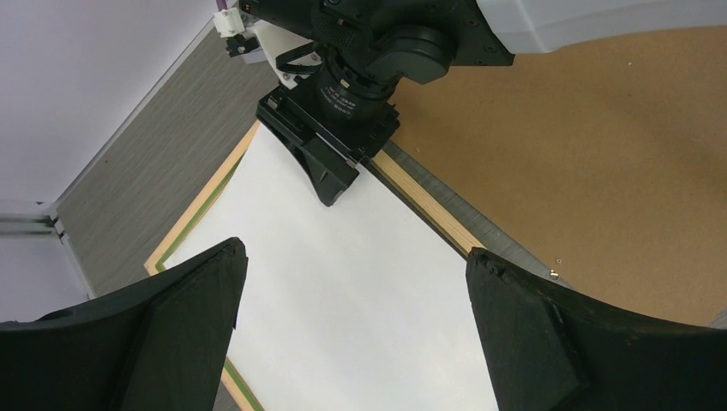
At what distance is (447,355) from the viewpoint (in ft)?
1.237

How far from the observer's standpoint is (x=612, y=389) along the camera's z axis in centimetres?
6.3

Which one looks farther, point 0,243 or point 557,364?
point 0,243

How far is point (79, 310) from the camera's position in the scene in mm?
77

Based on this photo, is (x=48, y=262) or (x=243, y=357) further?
(x=48, y=262)

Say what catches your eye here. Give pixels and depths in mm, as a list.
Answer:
- rail (429,210): 378 mm

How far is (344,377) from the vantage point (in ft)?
1.359

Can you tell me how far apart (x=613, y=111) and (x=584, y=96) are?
0.095 feet

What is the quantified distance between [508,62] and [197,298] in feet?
0.547

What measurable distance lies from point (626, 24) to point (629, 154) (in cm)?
24.8

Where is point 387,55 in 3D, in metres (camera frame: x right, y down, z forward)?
(0.012, -0.077, 0.187)

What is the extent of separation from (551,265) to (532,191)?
7.3 centimetres

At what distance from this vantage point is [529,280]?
10.2cm

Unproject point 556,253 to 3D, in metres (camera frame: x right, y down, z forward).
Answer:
(0.183, 0.045, 0.348)

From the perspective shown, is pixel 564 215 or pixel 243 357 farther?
pixel 243 357

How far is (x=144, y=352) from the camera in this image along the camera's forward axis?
0.261 feet

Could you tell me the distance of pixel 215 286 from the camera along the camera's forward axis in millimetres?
117

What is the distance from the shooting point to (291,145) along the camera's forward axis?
323 mm
